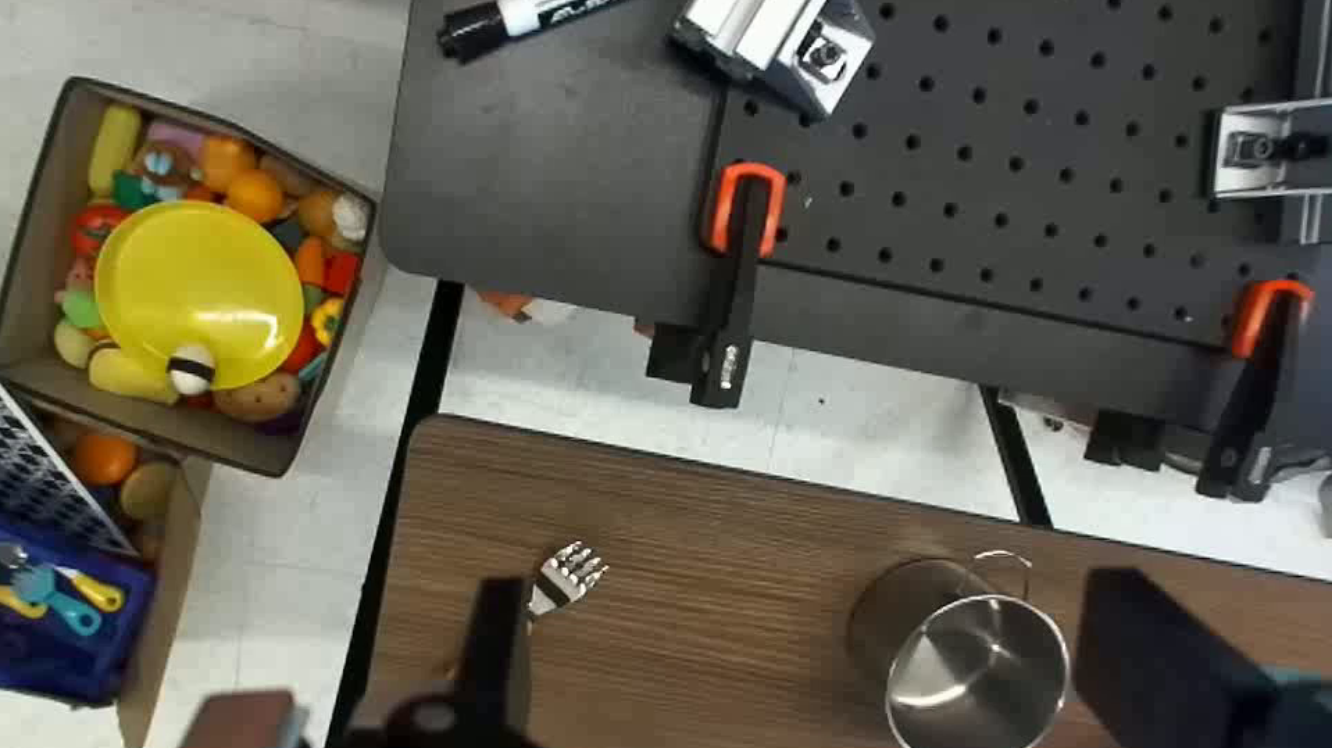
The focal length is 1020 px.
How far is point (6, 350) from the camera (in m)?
1.011
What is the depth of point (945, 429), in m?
1.362
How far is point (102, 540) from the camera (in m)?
1.150
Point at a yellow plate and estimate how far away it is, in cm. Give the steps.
Position in the image: (196, 278)
Edge pixels: (184, 345), (226, 208)
Span in the image = √((226 - 184)² + (345 - 208)²) = 143 px
Real span ≈ 14.8 cm
Distance from the camera = focal length · real span / span in the image = 1020 · 14.8 / 143 = 105.6 cm
